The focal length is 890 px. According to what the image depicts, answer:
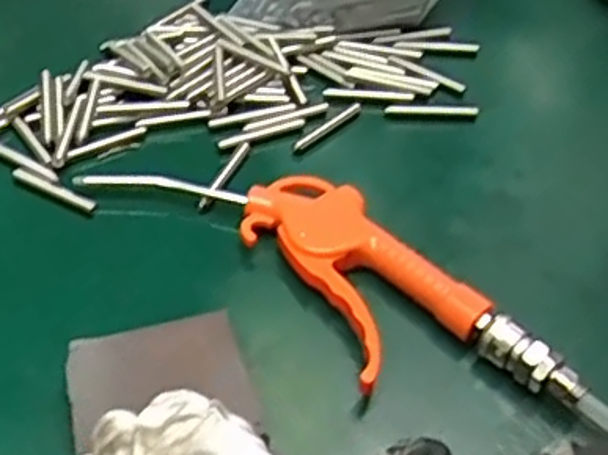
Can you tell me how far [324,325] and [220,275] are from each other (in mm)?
68

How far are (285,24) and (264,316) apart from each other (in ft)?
0.823

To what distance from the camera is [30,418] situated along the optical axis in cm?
42.3

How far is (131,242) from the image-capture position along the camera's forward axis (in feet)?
1.708

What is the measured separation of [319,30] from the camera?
1.959 feet

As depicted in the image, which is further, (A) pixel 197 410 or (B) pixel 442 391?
(B) pixel 442 391

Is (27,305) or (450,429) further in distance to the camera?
(27,305)

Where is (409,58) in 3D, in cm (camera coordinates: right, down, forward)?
(7.4, -11.8, 62.2)

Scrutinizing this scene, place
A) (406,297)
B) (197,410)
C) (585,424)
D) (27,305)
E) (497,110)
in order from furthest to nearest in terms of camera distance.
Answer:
(497,110)
(27,305)
(406,297)
(585,424)
(197,410)

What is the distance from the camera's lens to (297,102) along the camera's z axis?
1.899ft

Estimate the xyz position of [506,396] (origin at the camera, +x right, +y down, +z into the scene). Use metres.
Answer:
(0.095, 0.079, 0.443)

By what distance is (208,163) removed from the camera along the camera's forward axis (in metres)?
0.550

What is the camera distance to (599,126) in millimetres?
737

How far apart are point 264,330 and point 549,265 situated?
160mm

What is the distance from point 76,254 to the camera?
52.6cm

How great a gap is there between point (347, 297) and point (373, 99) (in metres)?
0.178

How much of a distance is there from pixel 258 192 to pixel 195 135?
85mm

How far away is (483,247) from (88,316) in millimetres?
228

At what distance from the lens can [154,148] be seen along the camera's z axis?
551 millimetres

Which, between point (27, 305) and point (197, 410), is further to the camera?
point (27, 305)

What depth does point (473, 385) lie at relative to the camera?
1.471 ft

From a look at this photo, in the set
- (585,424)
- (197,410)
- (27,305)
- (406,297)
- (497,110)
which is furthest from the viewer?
(497,110)

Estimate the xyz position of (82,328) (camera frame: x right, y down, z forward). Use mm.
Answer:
(-129, 59, 518)
